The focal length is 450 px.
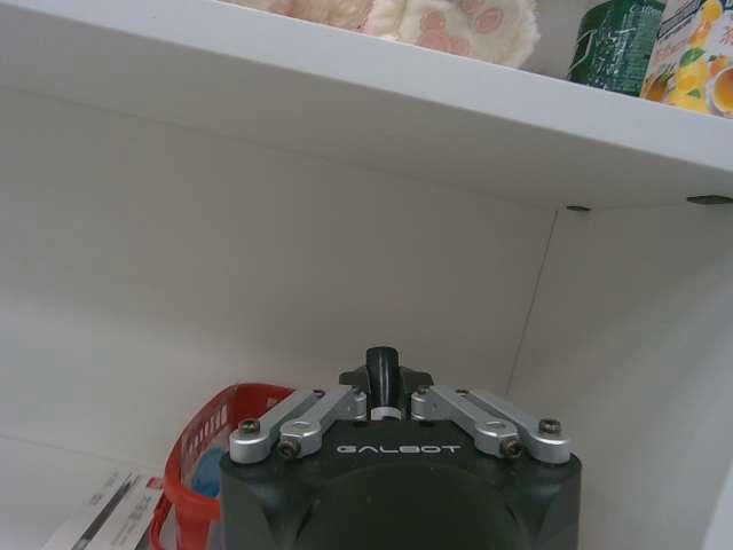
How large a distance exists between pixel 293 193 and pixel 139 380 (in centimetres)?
23.2

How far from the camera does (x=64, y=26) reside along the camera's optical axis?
0.170m

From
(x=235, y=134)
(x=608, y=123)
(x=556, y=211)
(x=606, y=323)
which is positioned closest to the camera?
(x=608, y=123)

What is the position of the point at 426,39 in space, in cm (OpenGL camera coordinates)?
(2.7, 9.9, -18.4)

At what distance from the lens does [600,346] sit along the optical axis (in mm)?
289

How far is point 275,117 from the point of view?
0.255 metres

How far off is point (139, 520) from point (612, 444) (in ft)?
1.107

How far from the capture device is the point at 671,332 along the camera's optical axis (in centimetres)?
22.8

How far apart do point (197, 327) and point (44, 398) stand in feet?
0.554

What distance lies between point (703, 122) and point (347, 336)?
311mm

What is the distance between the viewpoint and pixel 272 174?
399 millimetres

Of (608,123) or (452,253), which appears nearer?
(608,123)

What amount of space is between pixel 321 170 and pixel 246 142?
0.070m

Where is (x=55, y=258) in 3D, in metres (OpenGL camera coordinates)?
(-0.284, 0.018, -0.411)

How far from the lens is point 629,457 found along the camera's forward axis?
0.780 feet

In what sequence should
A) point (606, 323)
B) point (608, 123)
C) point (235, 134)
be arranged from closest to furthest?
point (608, 123), point (606, 323), point (235, 134)

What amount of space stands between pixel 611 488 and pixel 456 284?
0.205 meters

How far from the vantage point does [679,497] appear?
0.201 meters

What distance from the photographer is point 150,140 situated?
15.62 inches

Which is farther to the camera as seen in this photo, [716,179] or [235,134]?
[235,134]

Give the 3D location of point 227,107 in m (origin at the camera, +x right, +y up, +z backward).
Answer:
(-0.079, 0.099, -0.260)

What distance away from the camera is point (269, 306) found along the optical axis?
41.5 cm

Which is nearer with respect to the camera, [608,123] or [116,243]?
[608,123]
